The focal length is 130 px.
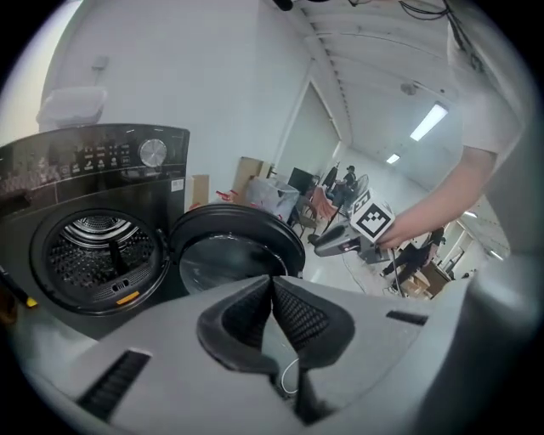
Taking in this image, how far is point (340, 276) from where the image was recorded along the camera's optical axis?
173.4 cm

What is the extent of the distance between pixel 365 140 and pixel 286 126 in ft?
13.543

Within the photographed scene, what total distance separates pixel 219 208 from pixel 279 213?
51.53 inches

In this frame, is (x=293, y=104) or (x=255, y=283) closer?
(x=255, y=283)

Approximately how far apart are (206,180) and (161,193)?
94.1cm

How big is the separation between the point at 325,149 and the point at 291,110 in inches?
97.57

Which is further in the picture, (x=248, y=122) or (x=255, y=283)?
(x=248, y=122)

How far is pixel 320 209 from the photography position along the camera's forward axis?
2966 mm

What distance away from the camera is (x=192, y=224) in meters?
0.305

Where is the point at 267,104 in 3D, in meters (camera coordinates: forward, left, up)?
(1.167, 0.034, 1.212)

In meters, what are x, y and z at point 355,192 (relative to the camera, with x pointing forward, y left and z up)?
(1.862, -1.394, 0.359)

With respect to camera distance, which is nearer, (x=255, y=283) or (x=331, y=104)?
(x=255, y=283)

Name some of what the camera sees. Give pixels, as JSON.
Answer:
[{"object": "black front-loading washing machine", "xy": [93, 247]}]

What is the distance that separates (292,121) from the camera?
1571 mm

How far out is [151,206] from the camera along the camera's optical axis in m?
0.279

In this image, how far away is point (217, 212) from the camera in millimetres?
297

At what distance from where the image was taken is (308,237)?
91.47 inches

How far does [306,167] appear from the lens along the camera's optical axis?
3070mm
